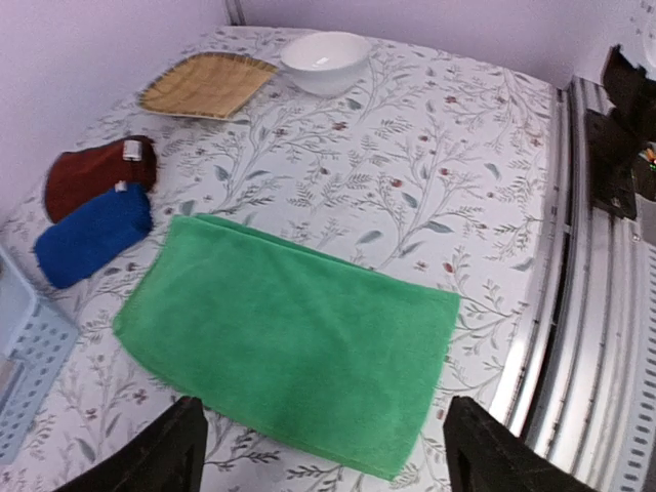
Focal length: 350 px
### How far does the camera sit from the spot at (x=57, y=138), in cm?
46.7 centimeters

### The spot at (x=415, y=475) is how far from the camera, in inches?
8.3 inches

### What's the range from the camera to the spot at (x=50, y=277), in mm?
296 millimeters

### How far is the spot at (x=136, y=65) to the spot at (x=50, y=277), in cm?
46.3 centimeters

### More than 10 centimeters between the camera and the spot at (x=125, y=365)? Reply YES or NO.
YES

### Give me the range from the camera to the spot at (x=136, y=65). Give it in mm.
551 millimeters

